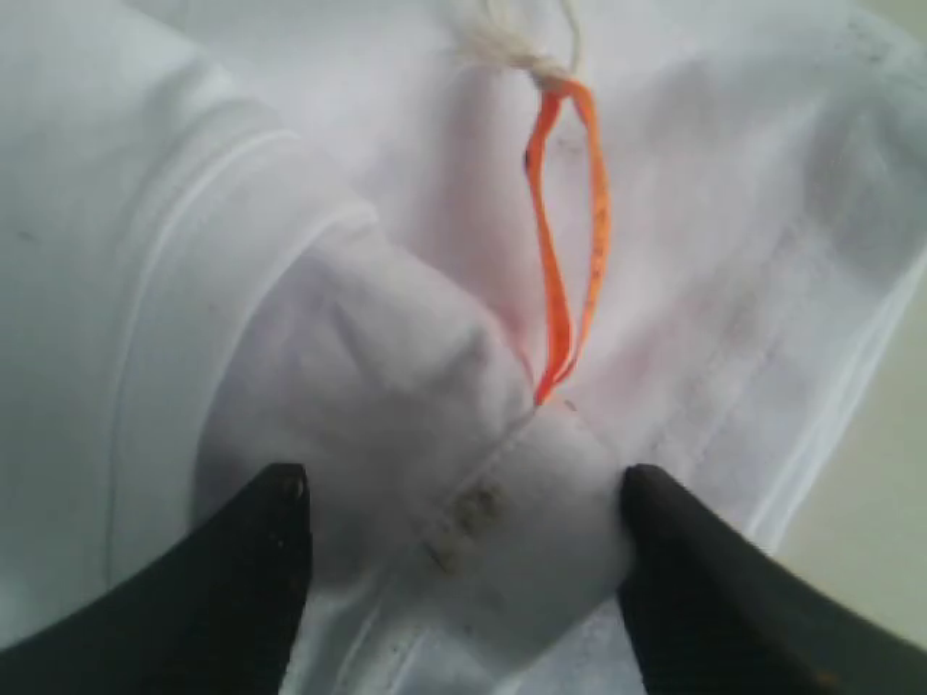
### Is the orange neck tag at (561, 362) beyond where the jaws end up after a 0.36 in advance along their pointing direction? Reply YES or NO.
YES.

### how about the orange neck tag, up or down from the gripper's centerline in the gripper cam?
Up.

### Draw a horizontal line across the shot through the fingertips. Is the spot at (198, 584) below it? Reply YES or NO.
YES.

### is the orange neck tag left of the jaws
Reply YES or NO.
NO.

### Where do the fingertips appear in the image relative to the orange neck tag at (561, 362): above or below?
Below.

